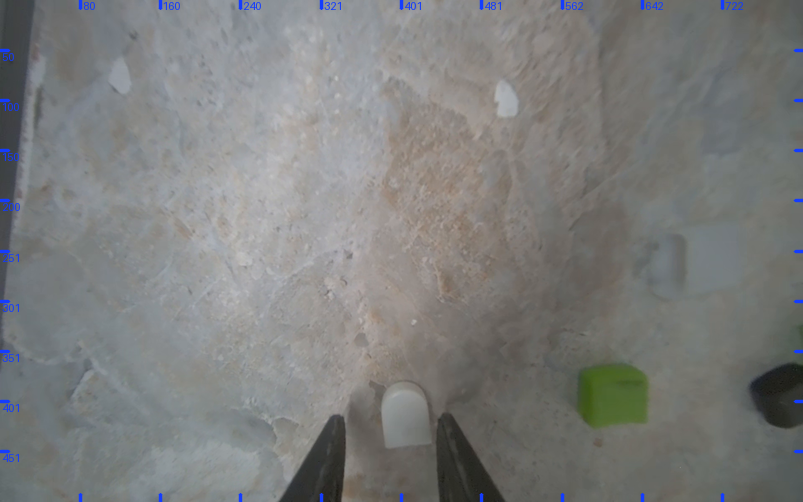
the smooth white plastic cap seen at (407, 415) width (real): 1.8 cm
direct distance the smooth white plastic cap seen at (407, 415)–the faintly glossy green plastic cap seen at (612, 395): 7.0 cm
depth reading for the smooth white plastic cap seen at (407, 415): 10.2 cm
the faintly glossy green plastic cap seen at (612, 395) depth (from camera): 9.5 cm
